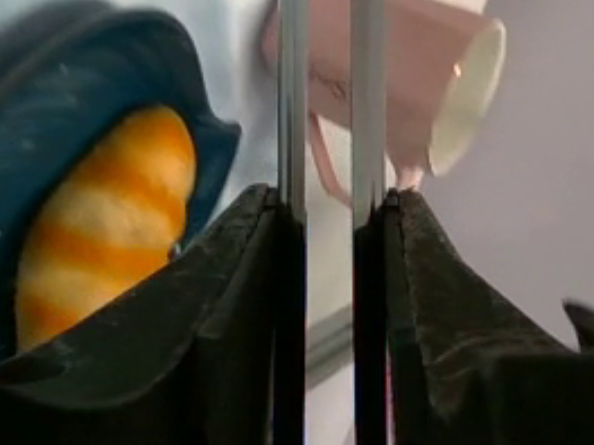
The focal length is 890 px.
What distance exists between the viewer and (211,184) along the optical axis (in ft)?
1.397

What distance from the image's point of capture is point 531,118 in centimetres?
84.7

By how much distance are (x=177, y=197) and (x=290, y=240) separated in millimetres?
249

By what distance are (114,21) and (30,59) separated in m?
0.034

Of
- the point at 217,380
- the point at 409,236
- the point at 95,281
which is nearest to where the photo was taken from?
the point at 217,380

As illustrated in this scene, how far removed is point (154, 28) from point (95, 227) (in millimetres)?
79

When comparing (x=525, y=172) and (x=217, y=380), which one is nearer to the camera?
(x=217, y=380)

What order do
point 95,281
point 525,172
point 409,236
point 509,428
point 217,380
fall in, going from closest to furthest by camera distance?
point 509,428 < point 217,380 < point 409,236 < point 95,281 < point 525,172

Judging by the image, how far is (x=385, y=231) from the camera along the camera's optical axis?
127mm

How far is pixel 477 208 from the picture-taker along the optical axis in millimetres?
887

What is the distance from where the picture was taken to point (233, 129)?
1.384ft

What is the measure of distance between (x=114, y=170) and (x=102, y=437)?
305 mm

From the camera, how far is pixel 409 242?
11.5 cm

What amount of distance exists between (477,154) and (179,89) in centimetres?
55.3

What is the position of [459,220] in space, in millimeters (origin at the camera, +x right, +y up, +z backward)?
(166, 3, -898)

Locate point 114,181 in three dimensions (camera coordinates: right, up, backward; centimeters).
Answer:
(-7.1, 1.7, -35.6)

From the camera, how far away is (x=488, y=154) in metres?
0.873

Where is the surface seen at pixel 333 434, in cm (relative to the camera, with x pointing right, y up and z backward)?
(3.8, -21.2, -93.0)

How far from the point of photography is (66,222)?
0.348 m

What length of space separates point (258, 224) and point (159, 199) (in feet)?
0.799

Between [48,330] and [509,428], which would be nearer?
[509,428]

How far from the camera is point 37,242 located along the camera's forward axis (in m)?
0.347
